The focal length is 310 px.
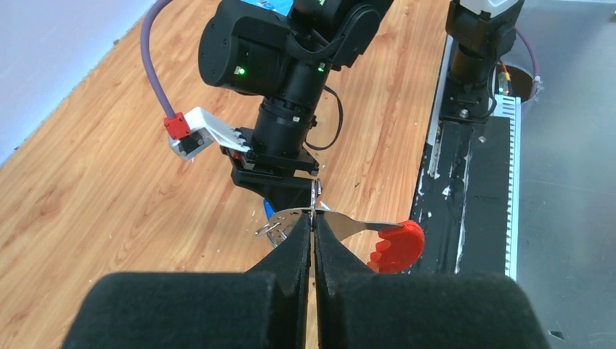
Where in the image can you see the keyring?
(385, 243)

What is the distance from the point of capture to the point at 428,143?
1.575ft

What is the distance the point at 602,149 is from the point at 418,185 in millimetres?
264

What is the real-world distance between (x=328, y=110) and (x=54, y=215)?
1.557ft

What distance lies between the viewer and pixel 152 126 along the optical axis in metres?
0.568

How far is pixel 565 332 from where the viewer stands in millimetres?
335

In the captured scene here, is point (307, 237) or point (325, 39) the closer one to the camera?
point (307, 237)

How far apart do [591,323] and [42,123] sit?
0.915m

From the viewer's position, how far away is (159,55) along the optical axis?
0.673 meters

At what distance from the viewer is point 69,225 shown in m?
0.481

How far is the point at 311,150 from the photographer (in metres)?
0.497

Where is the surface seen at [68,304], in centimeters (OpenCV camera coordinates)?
(-33.0, 17.0, 41.7)

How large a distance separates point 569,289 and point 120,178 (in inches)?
25.44

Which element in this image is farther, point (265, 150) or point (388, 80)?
point (388, 80)

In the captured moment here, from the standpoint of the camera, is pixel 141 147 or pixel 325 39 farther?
pixel 141 147

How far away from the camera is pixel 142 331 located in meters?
0.030

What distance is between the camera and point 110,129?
57.6 cm

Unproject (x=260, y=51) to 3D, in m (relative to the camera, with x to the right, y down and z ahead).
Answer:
(-0.044, -0.105, 0.262)
